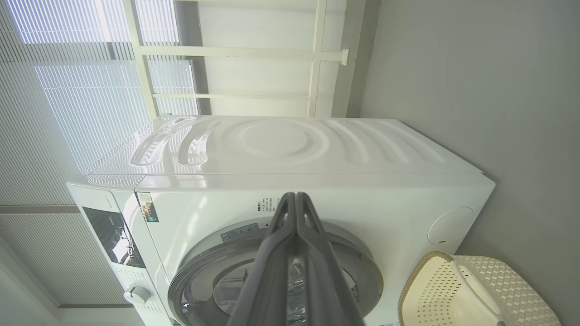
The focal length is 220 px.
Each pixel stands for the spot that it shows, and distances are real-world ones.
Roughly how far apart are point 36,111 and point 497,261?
84.75 inches

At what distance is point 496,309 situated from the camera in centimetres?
32.7

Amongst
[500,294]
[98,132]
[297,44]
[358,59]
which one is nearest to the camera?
[500,294]

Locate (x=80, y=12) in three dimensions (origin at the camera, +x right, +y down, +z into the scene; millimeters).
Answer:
(-1033, -844, 1051)

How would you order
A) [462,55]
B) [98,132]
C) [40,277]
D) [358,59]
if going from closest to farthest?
[462,55] < [358,59] < [98,132] < [40,277]

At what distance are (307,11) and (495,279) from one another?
126.9 cm

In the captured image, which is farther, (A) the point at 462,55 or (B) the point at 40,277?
(B) the point at 40,277

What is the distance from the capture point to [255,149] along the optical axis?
525 millimetres

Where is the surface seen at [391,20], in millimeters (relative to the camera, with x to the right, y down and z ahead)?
(407, -623, 842)

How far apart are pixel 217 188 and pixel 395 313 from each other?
2.147ft

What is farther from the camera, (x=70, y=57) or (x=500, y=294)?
(x=70, y=57)

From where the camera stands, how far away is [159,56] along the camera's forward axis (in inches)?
44.81

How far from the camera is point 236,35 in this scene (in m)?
1.125

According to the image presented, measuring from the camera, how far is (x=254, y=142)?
56.6cm

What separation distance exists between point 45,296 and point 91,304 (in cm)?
39.6

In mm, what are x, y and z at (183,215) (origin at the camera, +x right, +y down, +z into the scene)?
(-190, 65, 405)

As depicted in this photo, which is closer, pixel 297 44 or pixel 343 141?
pixel 343 141

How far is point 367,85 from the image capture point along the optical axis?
105.5 centimetres

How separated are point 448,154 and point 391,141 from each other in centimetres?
13.9

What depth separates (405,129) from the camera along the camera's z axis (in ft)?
2.341

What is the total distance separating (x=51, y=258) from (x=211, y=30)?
2.216m

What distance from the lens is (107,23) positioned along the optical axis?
108.8 centimetres

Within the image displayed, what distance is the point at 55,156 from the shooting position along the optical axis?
1.391 meters
